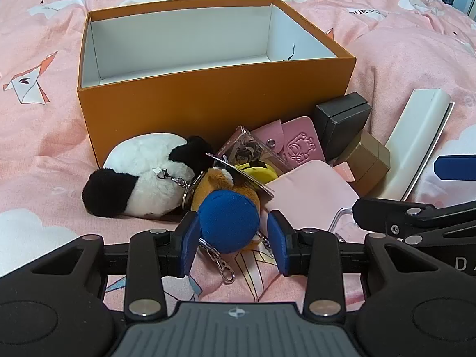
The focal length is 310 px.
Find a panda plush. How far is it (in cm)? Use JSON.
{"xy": [145, 175], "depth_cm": 22.5}
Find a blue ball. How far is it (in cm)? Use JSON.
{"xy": [229, 220], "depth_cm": 21.7}
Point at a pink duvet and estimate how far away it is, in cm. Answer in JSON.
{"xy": [9, 117], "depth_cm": 36.2}
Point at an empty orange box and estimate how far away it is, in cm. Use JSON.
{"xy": [214, 93], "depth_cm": 29.9}
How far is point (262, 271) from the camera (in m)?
0.246
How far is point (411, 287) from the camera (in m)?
0.060
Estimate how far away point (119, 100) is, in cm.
26.4
